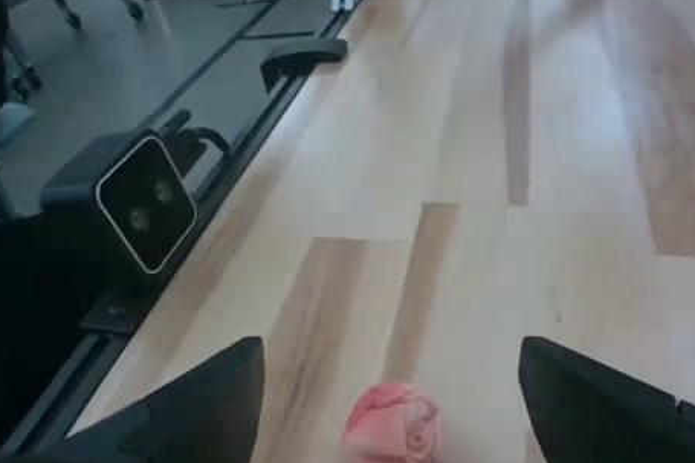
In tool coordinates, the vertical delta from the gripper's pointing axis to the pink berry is 0.9 inches down.
